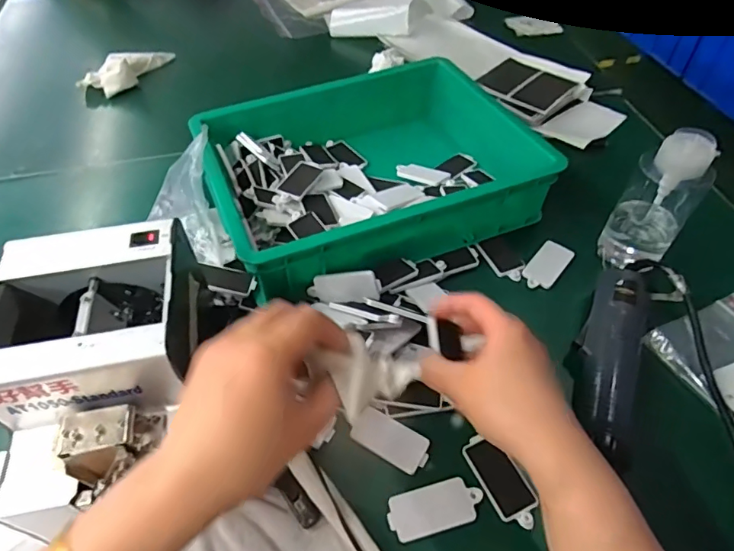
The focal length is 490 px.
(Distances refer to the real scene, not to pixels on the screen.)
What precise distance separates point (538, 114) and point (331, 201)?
1.065ft

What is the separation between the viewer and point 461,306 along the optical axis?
37.1 cm

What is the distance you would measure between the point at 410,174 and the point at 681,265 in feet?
1.01

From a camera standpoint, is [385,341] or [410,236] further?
[410,236]

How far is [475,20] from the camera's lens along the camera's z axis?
86.6 centimetres

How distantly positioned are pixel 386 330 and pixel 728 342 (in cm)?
30.7

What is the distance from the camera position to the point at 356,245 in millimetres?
465

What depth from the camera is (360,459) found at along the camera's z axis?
0.40 m

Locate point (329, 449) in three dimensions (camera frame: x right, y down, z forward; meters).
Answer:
(-0.031, 0.144, 0.406)

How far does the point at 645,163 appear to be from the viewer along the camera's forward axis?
465 millimetres

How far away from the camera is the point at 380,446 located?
0.41 meters

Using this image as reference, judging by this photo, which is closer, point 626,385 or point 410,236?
point 626,385

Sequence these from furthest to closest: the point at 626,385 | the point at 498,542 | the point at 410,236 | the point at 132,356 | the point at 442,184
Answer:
the point at 442,184
the point at 410,236
the point at 626,385
the point at 498,542
the point at 132,356

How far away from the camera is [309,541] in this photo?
1.177 feet

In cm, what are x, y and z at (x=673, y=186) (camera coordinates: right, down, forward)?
(28.2, -8.2, 46.2)

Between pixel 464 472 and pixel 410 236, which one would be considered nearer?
pixel 464 472

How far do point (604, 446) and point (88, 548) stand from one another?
340 millimetres

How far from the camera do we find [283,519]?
36.8 centimetres

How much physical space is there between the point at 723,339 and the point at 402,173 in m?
0.37

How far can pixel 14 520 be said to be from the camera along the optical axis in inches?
12.03

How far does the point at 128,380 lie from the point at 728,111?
195.5 cm

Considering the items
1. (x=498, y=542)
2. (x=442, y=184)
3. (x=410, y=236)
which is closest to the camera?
(x=498, y=542)

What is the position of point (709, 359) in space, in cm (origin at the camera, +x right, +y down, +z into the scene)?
(29.9, 7.3, 43.7)
